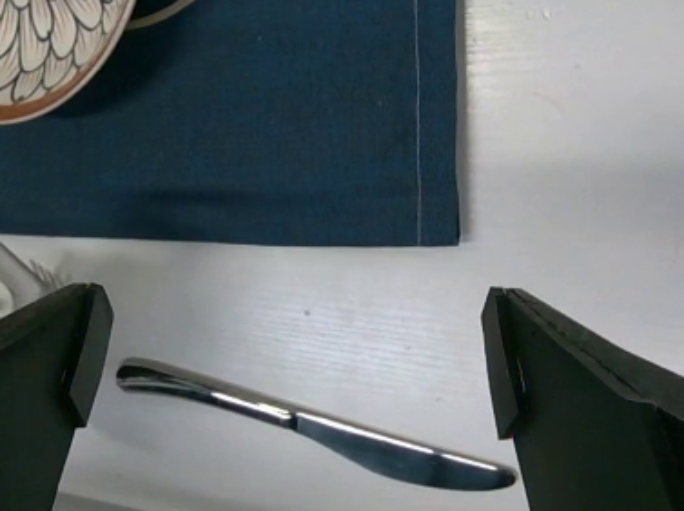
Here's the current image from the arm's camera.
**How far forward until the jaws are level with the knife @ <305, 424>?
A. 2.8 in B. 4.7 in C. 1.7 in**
A

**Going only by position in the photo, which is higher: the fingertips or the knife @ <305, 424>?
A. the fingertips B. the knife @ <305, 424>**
A

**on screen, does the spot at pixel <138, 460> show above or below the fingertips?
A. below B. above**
A

